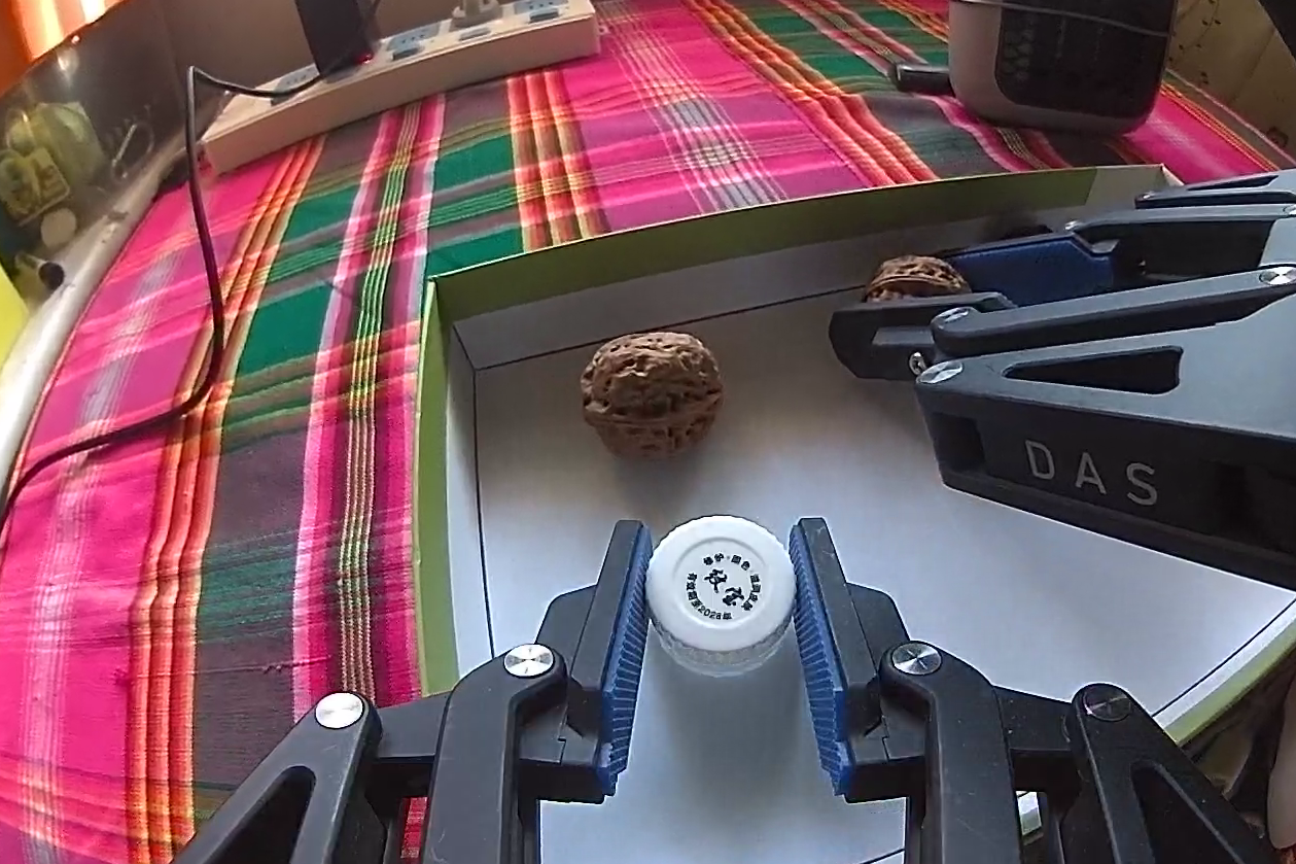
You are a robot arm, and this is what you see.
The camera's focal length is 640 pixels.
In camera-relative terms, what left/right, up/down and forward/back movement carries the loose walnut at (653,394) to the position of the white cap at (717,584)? Right 14 millimetres, down 32 millimetres, back 27 millimetres
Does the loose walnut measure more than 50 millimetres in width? Nope
